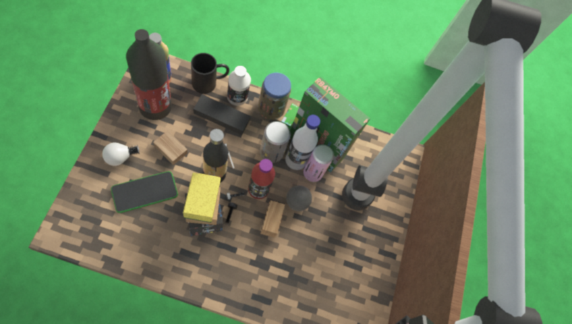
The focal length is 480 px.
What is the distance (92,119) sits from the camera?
78.82 inches

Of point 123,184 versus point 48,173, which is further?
point 48,173

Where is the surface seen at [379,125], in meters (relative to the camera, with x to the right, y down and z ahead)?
(0.429, -0.166, 2.207)

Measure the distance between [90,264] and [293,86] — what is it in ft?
4.363

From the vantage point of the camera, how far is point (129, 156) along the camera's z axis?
121.9 centimetres

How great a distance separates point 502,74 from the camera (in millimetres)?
653

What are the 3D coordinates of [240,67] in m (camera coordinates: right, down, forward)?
(-0.119, -0.247, 1.254)

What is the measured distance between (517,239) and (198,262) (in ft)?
2.448

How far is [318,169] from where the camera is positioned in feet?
3.986

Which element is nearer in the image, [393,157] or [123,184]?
[393,157]

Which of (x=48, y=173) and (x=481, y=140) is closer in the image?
(x=481, y=140)

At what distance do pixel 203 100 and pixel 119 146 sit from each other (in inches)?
10.15

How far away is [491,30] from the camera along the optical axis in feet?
2.108

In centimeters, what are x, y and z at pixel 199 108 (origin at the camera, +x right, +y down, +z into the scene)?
(-23.5, -14.6, 130.5)

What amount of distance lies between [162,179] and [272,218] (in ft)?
0.980

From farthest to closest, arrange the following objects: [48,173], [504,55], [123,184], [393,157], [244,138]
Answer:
[48,173] > [244,138] > [123,184] > [393,157] > [504,55]

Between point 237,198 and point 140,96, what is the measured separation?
35.4cm

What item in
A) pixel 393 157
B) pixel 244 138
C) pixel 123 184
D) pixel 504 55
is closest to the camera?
pixel 504 55

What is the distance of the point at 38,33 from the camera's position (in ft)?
6.958

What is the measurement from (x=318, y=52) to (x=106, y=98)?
993 millimetres

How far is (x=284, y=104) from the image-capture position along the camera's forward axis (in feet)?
4.256

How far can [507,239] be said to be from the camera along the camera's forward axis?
0.673 meters

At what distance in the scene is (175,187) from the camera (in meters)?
1.228
